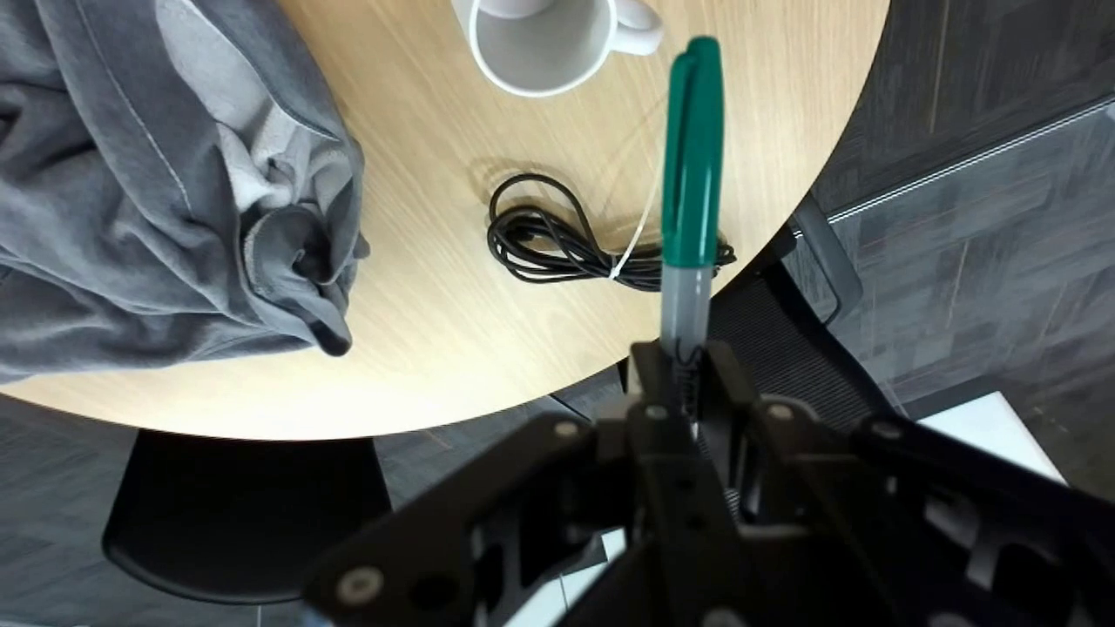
<question>The green cap at <694, 123> is fixed. To meet it, should the mug go farther from the camera or closer to the camera? Pick one of those two.
(A) farther
(B) closer</question>
<answer>B</answer>
<question>Based on the image, is the green cap at <694, 123> more than 3cm across?
(A) Yes
(B) No</question>
<answer>B</answer>
